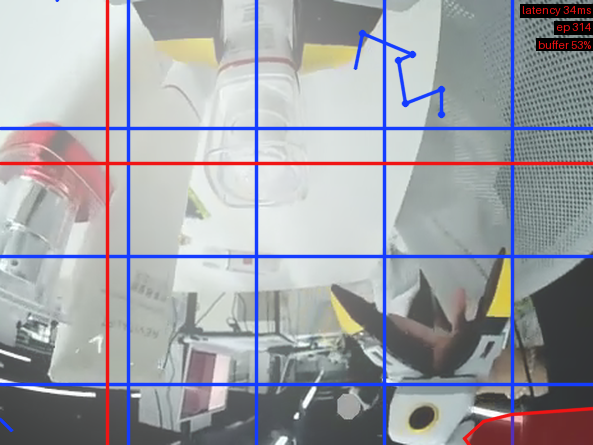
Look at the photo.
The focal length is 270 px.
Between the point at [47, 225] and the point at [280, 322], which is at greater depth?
That's the point at [280, 322].
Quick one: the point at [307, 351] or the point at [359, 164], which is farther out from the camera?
I think the point at [307, 351].
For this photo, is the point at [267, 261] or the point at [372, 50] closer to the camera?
The closer one is the point at [372, 50].
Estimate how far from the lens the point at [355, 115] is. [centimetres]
The camera is 20.4 cm from the point at [355, 115].
